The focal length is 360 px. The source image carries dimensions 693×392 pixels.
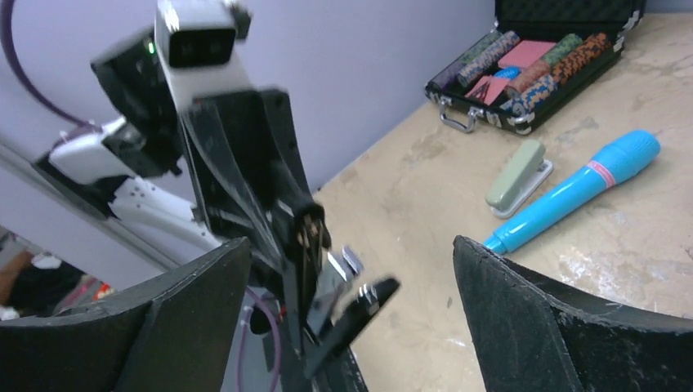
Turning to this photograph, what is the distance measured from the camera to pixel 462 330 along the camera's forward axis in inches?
15.85

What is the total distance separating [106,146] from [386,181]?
0.450 metres

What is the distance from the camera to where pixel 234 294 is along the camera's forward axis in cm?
12.7

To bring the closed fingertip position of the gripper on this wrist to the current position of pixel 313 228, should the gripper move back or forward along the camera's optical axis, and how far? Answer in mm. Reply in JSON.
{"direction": "forward", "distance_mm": 70}

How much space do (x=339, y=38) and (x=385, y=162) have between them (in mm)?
271

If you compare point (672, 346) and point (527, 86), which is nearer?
point (672, 346)

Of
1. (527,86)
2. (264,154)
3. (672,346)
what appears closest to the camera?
(672,346)

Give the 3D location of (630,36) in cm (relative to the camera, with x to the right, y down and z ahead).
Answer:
(44.9, -26.7, 56.7)

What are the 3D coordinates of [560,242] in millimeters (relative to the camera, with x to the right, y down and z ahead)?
(239, 48, 406)

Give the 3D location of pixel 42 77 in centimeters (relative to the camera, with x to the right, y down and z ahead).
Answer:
(-52.1, -20.7, 58.8)

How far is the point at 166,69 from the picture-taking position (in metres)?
0.234

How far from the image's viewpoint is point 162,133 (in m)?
0.333

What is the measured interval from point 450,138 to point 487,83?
124mm

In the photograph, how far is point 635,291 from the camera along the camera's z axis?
1.092 feet

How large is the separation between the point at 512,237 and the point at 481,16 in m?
0.612

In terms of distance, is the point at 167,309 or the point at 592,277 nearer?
the point at 167,309

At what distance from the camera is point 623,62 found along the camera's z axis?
540 millimetres

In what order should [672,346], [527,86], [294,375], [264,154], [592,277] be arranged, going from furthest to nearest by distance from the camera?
1. [527,86]
2. [294,375]
3. [592,277]
4. [264,154]
5. [672,346]

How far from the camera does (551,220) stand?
410 mm

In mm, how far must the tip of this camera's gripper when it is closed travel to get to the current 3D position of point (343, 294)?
53

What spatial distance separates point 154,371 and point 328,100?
29.21 inches

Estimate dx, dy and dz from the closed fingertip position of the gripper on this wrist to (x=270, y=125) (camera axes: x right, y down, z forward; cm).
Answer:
(-5.8, -8.1, 10.7)

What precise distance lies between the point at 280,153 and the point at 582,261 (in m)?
0.338

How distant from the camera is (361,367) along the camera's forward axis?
17.54 inches

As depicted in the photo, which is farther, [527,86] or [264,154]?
[527,86]

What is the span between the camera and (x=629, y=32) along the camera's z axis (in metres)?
0.576

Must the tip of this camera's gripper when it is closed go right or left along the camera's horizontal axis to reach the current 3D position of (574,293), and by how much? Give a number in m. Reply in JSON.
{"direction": "right", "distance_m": 0.056}
